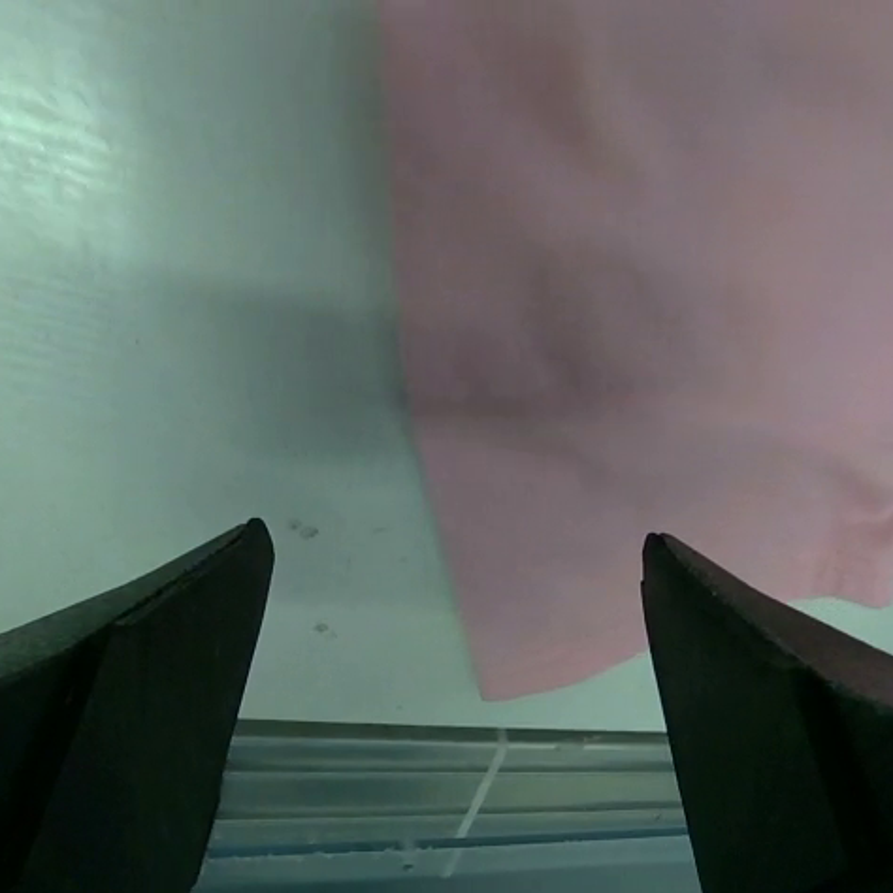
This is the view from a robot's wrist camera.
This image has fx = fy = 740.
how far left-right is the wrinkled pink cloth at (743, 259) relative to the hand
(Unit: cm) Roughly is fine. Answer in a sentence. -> My estimate is 7 centimetres to the right.
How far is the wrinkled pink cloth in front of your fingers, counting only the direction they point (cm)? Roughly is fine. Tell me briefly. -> Something like 8 centimetres.
